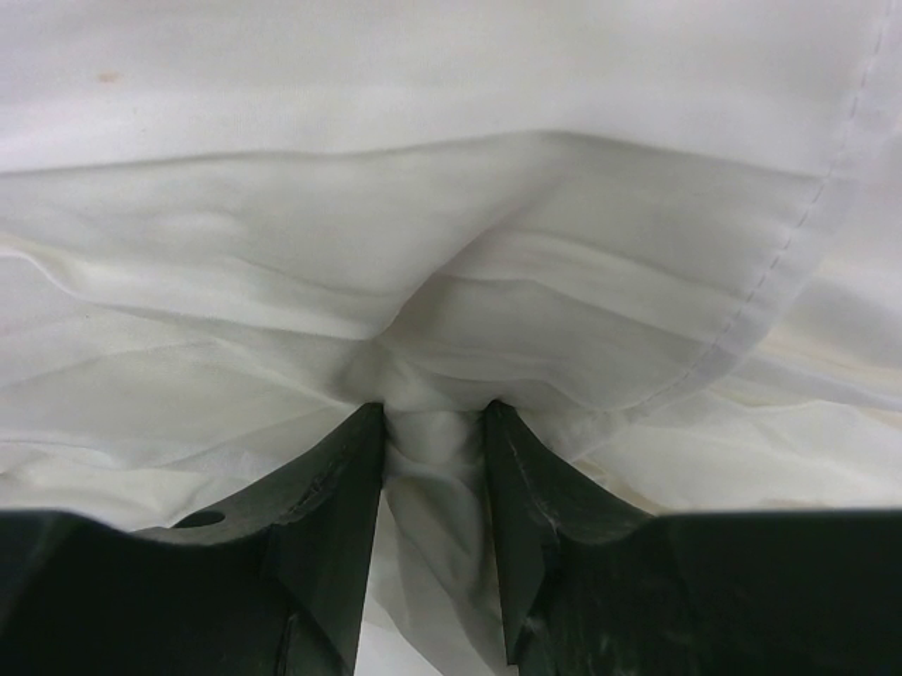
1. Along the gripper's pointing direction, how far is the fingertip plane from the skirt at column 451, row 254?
2.2cm from the fingertips.
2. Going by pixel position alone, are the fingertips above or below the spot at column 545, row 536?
In the camera image, the fingertips are above the spot at column 545, row 536.
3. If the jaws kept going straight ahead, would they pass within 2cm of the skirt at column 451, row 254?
no
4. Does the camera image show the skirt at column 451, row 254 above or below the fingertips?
In the camera image, the skirt at column 451, row 254 is above the fingertips.
